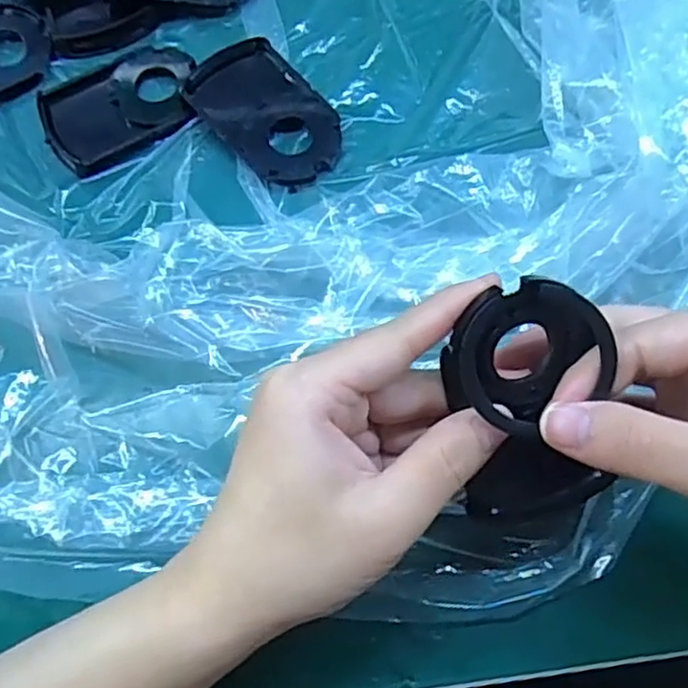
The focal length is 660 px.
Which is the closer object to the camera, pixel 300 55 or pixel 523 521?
pixel 523 521

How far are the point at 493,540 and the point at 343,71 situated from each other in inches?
10.20

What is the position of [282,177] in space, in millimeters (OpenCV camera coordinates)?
(-32, -86, 340)

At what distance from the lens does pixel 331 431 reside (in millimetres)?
209

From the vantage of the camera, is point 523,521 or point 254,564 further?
point 523,521

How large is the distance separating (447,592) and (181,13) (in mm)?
346

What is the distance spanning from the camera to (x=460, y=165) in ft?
1.09

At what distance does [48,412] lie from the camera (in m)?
0.31

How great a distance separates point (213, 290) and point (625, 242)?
18.7 centimetres

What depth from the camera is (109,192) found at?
0.35 metres

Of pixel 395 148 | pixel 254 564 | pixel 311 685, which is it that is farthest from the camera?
pixel 395 148

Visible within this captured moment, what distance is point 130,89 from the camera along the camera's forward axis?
365 millimetres

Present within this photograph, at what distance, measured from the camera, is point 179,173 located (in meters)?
0.35

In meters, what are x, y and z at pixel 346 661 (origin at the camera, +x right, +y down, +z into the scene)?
(0.001, 0.129, 0.269)

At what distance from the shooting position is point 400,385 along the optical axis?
232mm

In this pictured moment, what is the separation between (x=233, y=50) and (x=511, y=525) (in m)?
0.29

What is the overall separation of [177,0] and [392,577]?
340 mm

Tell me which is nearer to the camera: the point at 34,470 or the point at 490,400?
the point at 490,400

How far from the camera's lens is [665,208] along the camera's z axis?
0.933ft

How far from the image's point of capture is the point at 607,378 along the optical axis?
0.711 ft

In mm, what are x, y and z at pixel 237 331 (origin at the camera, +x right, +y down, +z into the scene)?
(-50, -6, 310)

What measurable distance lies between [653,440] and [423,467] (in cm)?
7.0

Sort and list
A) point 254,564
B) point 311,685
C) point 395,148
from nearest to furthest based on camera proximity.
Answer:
point 254,564 → point 311,685 → point 395,148
